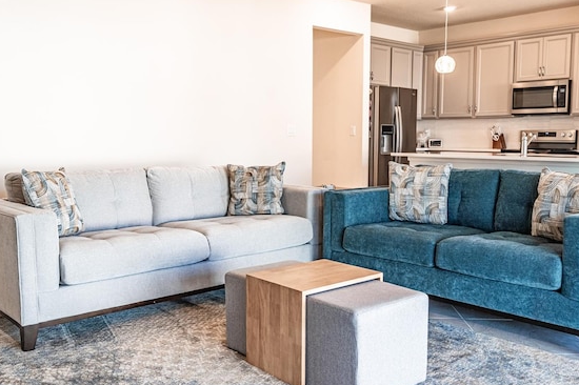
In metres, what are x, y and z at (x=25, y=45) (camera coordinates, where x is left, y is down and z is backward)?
(1.99, -1.11, -4.22)

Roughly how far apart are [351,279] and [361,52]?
4757 millimetres

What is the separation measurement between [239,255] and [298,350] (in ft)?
4.62

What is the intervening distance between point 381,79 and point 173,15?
3298 mm

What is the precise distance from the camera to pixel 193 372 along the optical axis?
2.51 meters

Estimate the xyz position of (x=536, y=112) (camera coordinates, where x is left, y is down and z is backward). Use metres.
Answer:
(-3.05, -0.99, -6.91)

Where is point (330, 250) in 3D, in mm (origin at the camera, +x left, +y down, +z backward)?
(-289, 416, -3985)

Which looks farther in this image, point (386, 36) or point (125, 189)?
point (386, 36)

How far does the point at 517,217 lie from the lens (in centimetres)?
356

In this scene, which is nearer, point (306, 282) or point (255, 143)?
point (306, 282)

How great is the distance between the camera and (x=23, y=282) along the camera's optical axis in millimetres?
2722

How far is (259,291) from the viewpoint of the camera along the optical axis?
249 centimetres

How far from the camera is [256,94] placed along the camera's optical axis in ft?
18.8

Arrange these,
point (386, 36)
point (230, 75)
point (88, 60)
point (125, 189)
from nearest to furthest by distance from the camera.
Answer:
point (125, 189)
point (88, 60)
point (230, 75)
point (386, 36)

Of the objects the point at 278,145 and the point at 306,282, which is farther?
the point at 278,145

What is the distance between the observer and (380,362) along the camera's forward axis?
2234mm

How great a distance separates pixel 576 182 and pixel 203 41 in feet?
11.4

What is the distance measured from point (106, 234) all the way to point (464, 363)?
2.17 m

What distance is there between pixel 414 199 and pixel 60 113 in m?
2.81

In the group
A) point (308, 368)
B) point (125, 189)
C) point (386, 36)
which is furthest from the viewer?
point (386, 36)

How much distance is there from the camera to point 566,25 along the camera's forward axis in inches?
261

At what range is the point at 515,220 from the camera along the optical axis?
140 inches

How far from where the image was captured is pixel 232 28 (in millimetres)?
5442
